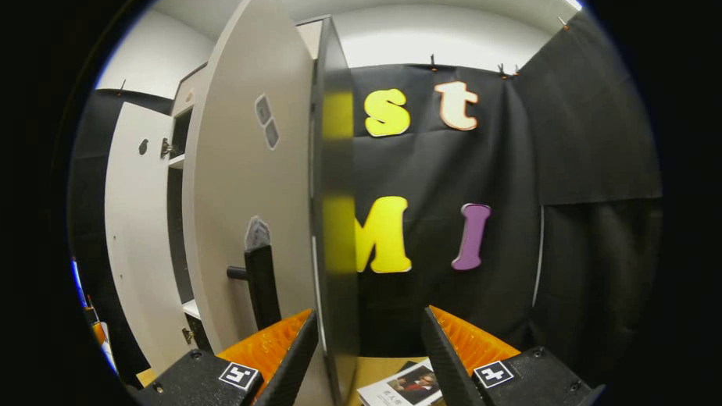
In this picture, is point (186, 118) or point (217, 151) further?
point (186, 118)

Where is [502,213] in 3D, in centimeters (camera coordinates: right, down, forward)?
(55.8, 2.9, 80.8)

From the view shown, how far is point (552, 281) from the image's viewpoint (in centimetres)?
65.5

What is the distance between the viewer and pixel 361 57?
92.3cm

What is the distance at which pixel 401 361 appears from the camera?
0.611 metres

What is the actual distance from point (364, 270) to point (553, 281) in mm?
807

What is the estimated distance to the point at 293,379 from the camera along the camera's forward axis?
0.073 metres

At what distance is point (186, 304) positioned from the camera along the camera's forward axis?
1.541 feet

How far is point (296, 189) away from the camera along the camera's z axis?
0.307 m

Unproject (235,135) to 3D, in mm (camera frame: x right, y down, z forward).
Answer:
(-104, -68, 170)

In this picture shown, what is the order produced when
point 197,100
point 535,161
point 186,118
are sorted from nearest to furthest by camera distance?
point 197,100
point 186,118
point 535,161

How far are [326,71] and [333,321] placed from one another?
0.528m

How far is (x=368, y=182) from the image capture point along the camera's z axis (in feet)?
2.893

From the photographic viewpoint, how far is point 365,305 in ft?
2.833

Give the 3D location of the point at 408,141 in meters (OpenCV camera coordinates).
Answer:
(0.178, -0.271, 0.869)

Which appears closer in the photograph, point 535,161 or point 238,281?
point 238,281

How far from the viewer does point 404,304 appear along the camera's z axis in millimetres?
845

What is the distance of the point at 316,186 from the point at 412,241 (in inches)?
23.20

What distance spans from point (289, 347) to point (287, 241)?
7.50 inches

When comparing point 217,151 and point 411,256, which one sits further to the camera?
point 411,256

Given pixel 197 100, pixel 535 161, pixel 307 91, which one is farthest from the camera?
pixel 535 161

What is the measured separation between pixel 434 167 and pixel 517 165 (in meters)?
0.378

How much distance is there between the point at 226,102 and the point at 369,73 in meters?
0.957
